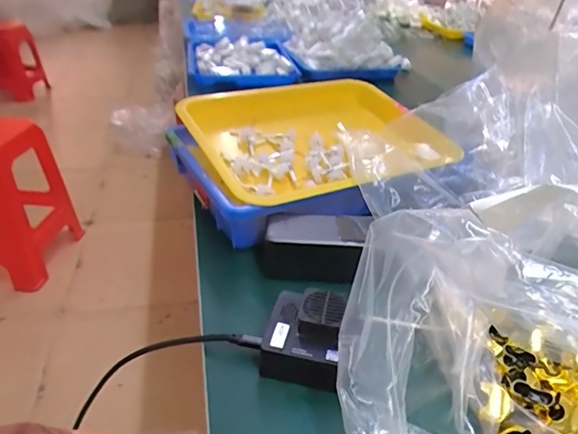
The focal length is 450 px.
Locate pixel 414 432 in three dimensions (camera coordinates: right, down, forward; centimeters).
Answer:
(7.9, 13.6, 28.8)

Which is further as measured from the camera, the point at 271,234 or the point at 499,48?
the point at 499,48

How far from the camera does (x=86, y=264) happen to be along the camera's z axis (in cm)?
155.1

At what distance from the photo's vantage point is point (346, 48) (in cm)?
104.9

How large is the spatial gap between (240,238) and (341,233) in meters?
0.109

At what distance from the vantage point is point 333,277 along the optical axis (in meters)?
0.472

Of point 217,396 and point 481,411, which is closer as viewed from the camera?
point 481,411

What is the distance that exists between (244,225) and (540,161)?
0.321 meters

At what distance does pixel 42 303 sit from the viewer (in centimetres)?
149.4

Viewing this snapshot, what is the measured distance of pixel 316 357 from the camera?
1.155ft

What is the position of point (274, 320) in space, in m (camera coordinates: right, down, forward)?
(-0.012, 0.086, 0.375)

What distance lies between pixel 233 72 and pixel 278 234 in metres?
0.639

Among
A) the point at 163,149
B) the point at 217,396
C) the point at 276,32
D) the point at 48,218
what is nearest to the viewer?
the point at 217,396

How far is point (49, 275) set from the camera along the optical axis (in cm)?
155.8

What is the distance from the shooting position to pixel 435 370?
32.2 centimetres

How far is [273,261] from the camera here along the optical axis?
1.539 ft

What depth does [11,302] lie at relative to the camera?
4.906 ft

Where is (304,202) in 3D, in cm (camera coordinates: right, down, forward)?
(1.7, -1.6, 49.7)

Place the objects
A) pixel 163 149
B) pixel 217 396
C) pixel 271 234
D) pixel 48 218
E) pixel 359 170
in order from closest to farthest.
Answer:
pixel 217 396 → pixel 271 234 → pixel 359 170 → pixel 48 218 → pixel 163 149

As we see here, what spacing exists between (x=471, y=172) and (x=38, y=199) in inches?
61.07

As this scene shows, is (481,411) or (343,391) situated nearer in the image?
(343,391)

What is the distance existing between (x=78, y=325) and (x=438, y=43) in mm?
1432

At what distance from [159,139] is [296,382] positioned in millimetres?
1945
